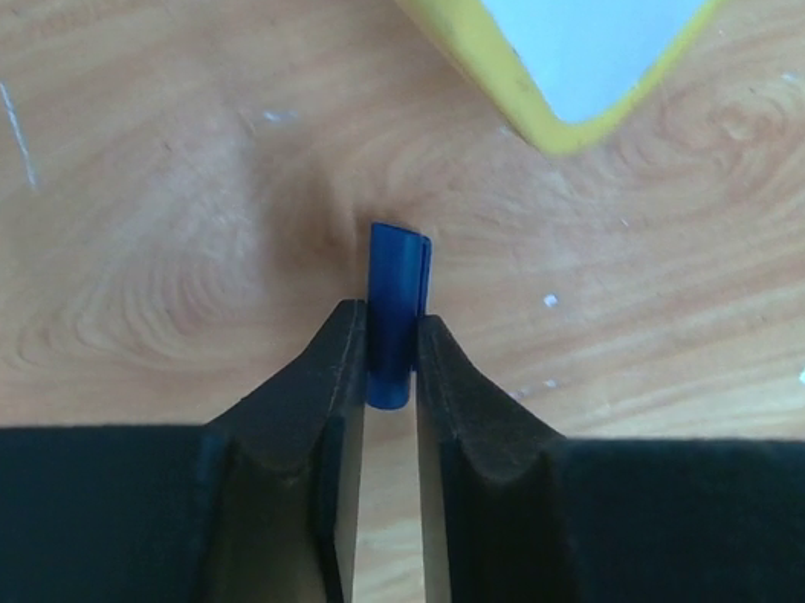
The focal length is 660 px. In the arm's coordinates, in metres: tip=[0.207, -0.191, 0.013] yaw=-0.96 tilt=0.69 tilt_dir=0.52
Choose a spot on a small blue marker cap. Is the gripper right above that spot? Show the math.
Small blue marker cap: pixel (399, 248)
Spot straight below the gripper: (390, 319)
Offset right in the image ≈ 0.000 m
Offset up in the image ≈ 0.018 m
Image right, in the arm's axes = (cos(yaw), sin(yaw)) = (cos(-0.96), sin(-0.96)) = (0.574, -0.819)
Image up, in the arm's axes = (-sin(yaw), cos(yaw)) = (0.819, 0.574)
Move = offset right · image right + offset up · image up = 0.000 · (0.574, -0.819) + 0.018 · (0.819, 0.574) = (0.015, 0.010) m
Target = tip + move = (0.207, -0.191) + (0.015, 0.010) = (0.222, -0.181) m
Distance to move = √(0.015² + 0.010²) = 0.018 m
Lined up (within 0.02 m)? 0.018 < 0.02, so yes
